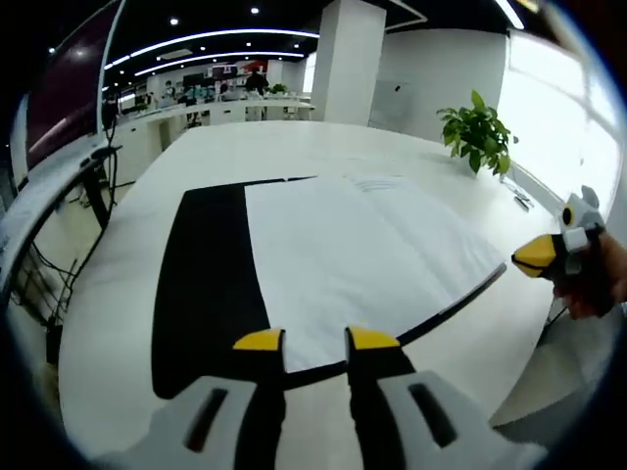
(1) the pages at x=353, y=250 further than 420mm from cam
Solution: Nope
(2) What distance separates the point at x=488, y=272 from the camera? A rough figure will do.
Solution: 213mm
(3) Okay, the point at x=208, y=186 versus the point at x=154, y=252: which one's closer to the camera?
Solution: The point at x=154, y=252
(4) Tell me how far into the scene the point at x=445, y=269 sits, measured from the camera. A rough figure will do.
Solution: 215mm
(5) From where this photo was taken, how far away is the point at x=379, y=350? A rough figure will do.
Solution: 82mm
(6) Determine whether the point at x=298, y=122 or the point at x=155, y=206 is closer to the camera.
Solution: The point at x=155, y=206
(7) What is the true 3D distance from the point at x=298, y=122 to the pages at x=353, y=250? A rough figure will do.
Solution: 873mm
